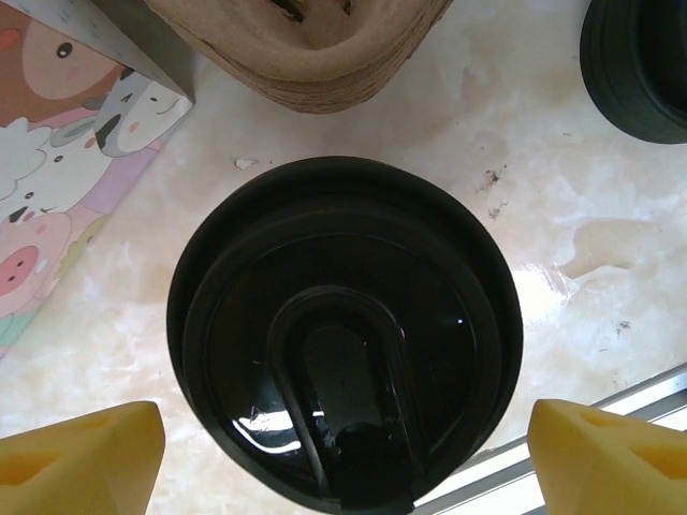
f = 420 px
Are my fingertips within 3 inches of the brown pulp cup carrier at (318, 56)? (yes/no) No
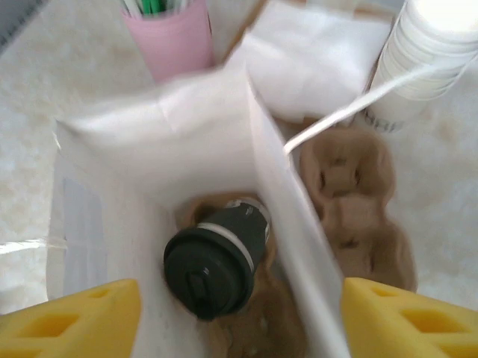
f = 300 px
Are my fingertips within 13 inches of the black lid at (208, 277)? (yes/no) Yes
